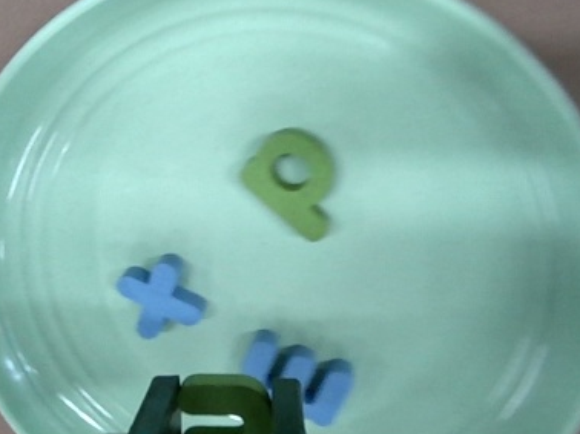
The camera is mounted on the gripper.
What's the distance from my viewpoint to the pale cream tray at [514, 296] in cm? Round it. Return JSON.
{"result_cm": null}
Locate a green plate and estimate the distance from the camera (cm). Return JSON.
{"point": [502, 141], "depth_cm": 17}
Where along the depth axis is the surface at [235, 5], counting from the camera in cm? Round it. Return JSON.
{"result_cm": 16}
